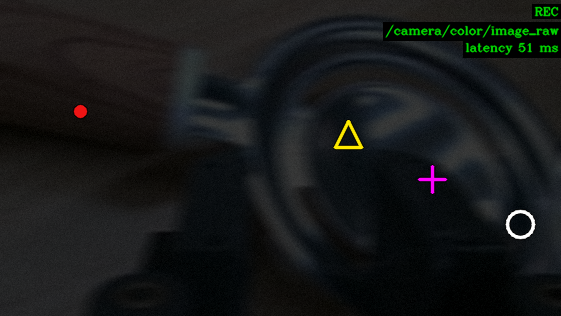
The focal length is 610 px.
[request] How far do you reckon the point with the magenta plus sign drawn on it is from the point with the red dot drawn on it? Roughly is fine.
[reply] 6 cm.
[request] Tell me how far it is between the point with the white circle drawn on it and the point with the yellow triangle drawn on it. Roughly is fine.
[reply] 3 cm.
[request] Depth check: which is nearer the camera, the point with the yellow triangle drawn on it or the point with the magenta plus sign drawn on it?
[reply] The point with the magenta plus sign drawn on it.
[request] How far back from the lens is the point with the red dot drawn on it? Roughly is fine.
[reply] 10 cm.
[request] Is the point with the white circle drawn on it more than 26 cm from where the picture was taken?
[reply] No.
